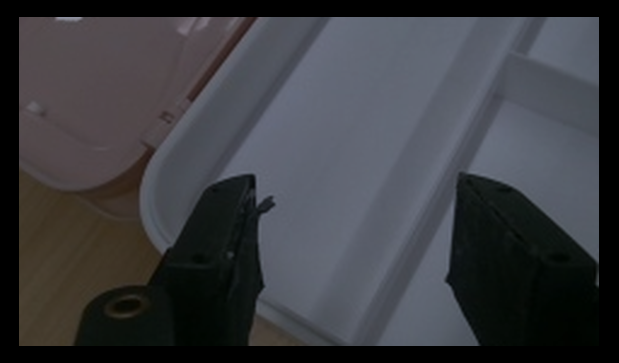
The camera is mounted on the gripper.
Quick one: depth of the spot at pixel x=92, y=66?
9.2 inches
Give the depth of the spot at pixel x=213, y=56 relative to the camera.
7.5 inches
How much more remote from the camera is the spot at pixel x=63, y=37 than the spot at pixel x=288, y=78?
1.9 inches
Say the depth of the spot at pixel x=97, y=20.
9.7 inches
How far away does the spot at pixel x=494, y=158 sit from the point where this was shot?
7.4 inches
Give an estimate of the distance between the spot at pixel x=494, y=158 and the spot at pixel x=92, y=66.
6.8 inches
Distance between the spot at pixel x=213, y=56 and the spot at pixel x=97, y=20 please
3.5 inches
